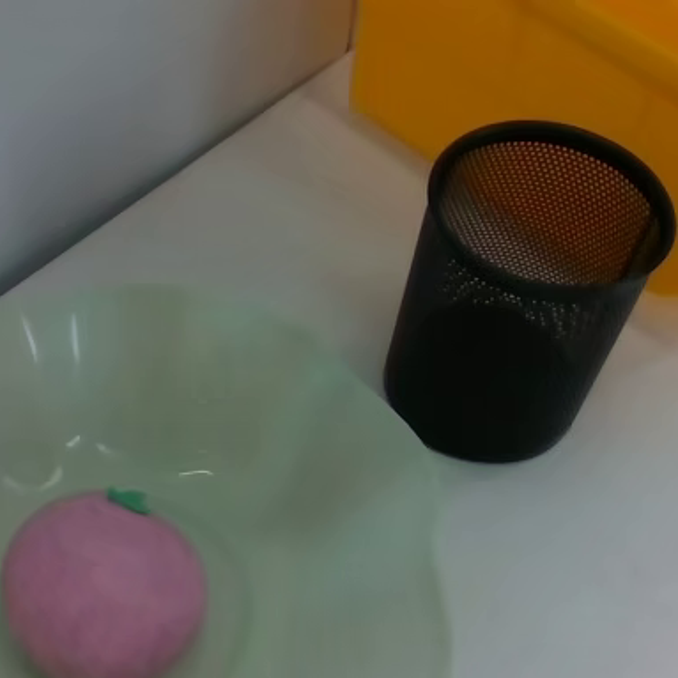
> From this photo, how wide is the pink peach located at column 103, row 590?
6.6 cm
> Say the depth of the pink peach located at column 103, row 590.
33.4 cm
